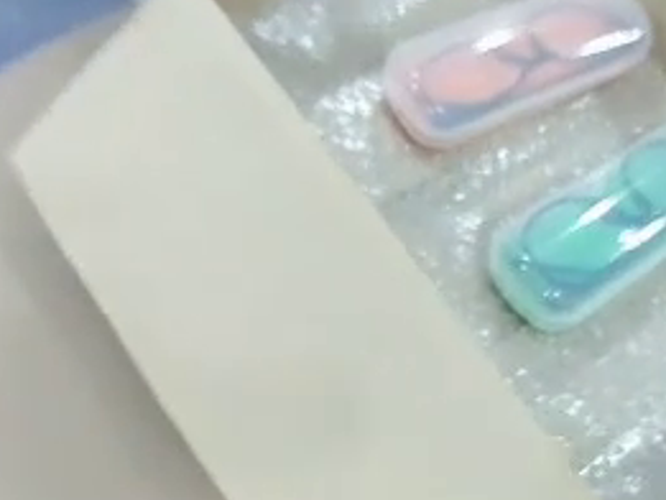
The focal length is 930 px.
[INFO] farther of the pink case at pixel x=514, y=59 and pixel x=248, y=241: The pink case at pixel x=514, y=59.
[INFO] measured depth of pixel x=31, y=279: 0.450 m.
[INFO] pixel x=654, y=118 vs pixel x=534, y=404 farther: Pixel x=654, y=118.
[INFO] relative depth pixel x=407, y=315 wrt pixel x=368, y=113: -0.134 m.
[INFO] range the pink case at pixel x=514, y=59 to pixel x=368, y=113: 0.085 m.
